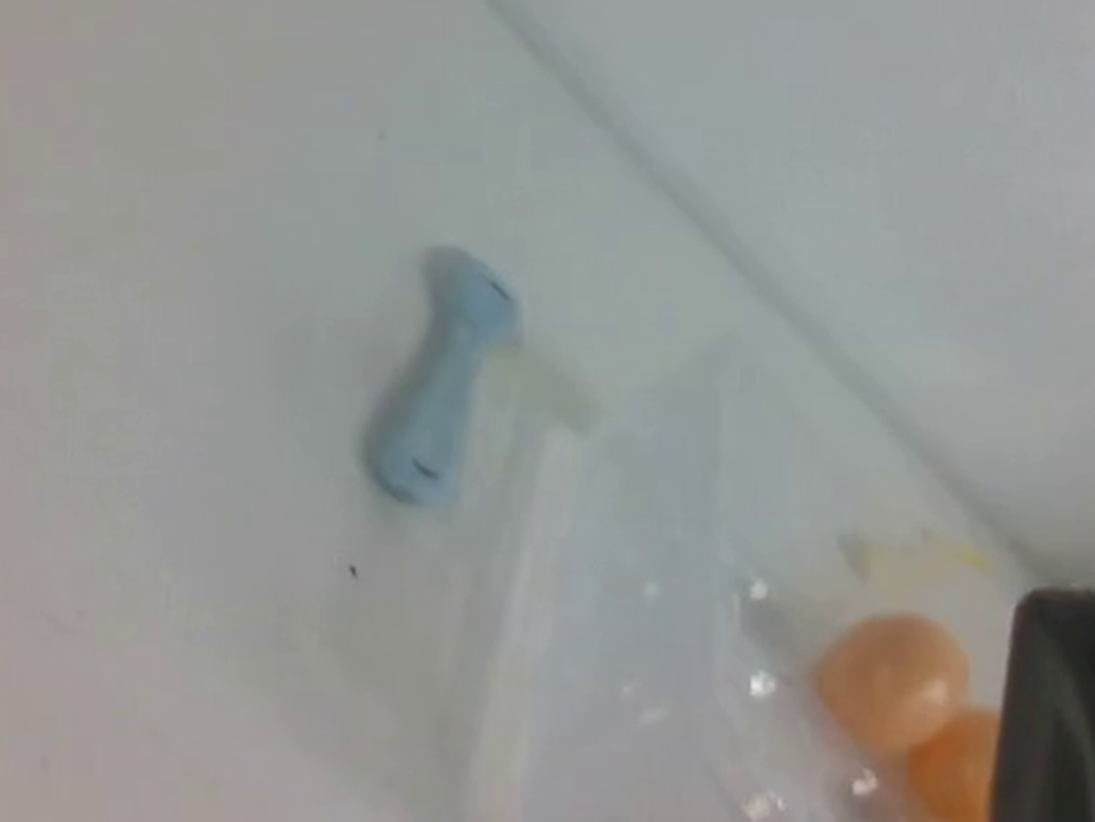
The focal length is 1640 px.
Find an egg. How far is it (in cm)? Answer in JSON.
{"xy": [893, 682], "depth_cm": 50.9}
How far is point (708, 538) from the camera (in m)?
0.56
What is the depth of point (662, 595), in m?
0.50
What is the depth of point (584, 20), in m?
0.77
